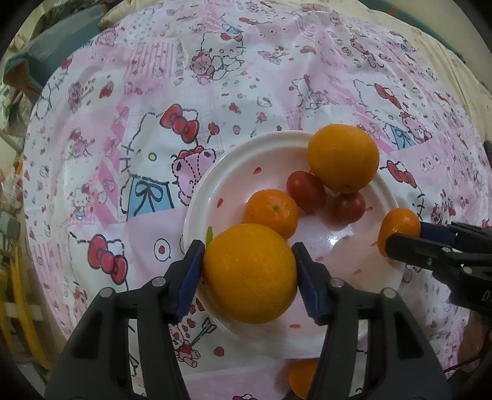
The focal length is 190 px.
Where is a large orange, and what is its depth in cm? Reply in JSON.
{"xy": [249, 273], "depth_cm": 8.6}
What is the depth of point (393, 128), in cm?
19.6
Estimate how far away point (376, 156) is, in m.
0.125
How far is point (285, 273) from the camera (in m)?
0.089
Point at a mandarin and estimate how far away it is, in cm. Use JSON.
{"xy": [272, 212], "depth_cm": 13.2}
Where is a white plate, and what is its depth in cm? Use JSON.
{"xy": [196, 197], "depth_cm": 14.4}
